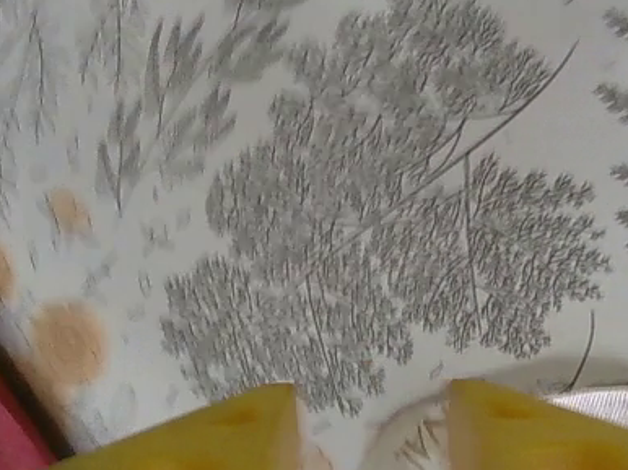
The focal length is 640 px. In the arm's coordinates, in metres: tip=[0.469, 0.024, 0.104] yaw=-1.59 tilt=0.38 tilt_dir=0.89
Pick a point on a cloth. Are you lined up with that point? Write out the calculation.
Cloth: at (412, 189)
Going straight down, the gripper lands at: (465, 235)
Offset right in the image ~ -0.014 m
Offset up in the image ~ 0.013 m
Image right, in the arm's axes = (cos(yaw), sin(yaw)) = (cos(-1.59), sin(-1.59)) = (-0.019, -1.000)
Image up, in the arm's axes = (-sin(yaw), cos(yaw)) = (1.000, -0.019)
Move = offset right * image right + offset up * image up = -0.014 * (-0.019, -1.000) + 0.013 * (1.000, -0.019) = (0.013, 0.014) m
Target = tip + move = (0.469, 0.024) + (0.013, 0.014) = (0.482, 0.038) m
Distance to move = sqrt(0.013**2 + 0.014**2) = 0.019 m
Lined up (within 0.02 m)? 0.019 < 0.02, so yes
